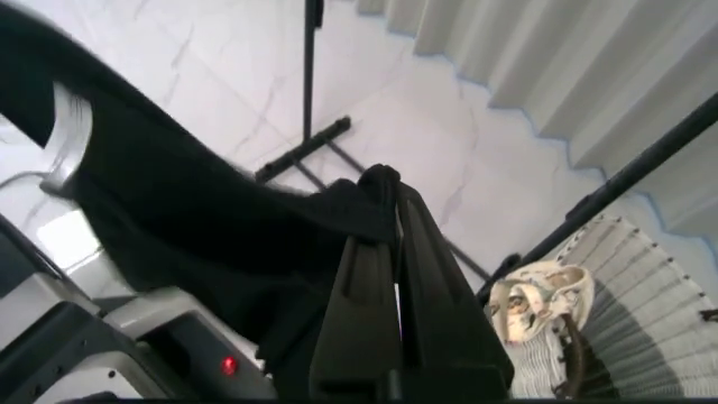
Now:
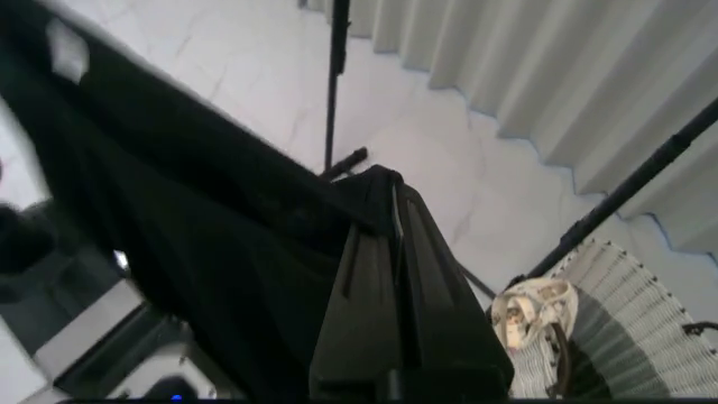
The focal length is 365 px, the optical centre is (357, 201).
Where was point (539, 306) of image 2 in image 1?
[547, 295]
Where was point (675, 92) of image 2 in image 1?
[687, 55]
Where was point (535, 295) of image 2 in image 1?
[542, 282]
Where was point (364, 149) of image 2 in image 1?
[346, 119]
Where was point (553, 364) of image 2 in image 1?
[561, 359]
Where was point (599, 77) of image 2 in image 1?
[603, 40]
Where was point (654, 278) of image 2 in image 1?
[669, 259]
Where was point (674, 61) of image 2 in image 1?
[689, 19]
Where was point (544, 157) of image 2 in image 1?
[538, 129]
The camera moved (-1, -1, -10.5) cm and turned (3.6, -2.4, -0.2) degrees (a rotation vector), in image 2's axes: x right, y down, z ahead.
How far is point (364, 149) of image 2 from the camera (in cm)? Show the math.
Match in image 1: (346, 119)
Lens distortion: small
Corrected for the turn = (346, 119) rotated by (-3.6, 2.4, 0.2) degrees = (362, 143)
Parallax in y = 143 - 149 = -6 px, too small to triangulate
Estimated depth: about 140.2 cm
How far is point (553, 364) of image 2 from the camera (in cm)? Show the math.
Match in image 1: (561, 359)
Lens distortion: small
Corrected for the turn = (561, 359) rotated by (-3.6, 2.4, 0.2) degrees = (588, 392)
Parallax in x = 588 - 553 = 35 px
Pixels from centre = 588 - 357 = 231 px
Depth = (focal length * move right - pixels from centre * move ahead) / parallax = (365 * (-1) - 231 * (-10.5)) / 35 = (-365 - (-2425.5)) / 35 = 2060.5 / 35 = 58.9 cm
